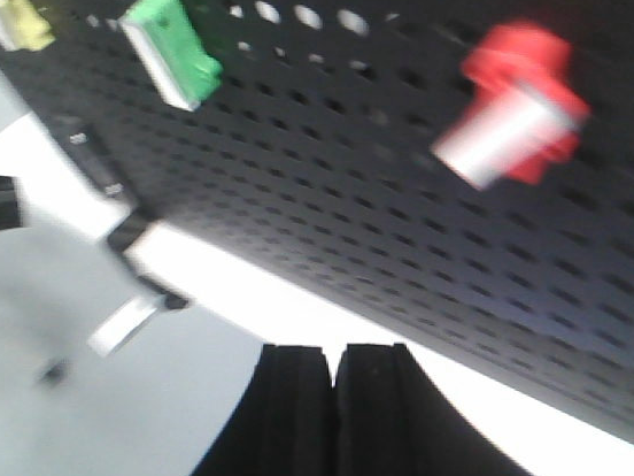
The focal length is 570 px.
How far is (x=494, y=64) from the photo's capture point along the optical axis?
0.136 m

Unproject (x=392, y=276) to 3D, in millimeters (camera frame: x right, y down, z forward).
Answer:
(35, 18, 262)

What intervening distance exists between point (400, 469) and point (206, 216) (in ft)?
0.983

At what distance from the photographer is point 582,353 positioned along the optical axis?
8.29 inches

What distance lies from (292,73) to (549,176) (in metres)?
0.093

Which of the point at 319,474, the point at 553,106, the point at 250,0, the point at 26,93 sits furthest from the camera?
the point at 26,93

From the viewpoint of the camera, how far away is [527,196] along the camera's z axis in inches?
6.69

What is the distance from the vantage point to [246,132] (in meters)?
0.249

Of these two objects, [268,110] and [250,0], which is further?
[268,110]

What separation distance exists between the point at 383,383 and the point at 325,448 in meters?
0.016

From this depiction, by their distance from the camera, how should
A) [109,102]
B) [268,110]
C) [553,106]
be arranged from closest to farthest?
[553,106], [268,110], [109,102]

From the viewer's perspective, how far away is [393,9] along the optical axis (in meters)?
0.150

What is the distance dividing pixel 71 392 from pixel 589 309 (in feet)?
5.150

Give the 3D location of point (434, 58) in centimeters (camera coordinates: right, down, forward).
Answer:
(3.2, -4.9, 15.3)

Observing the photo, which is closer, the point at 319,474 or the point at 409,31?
the point at 319,474

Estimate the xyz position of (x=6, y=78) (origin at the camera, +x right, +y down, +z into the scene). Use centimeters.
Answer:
(-22.2, -11.4, 41.5)

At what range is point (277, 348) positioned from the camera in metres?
0.107

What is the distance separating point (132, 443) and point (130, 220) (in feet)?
3.672

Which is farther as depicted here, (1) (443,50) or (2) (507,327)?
(2) (507,327)

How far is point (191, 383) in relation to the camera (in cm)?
139.0

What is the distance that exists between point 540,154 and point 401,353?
0.246 ft

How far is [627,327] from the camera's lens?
185 millimetres

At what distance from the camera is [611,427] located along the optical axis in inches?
9.29
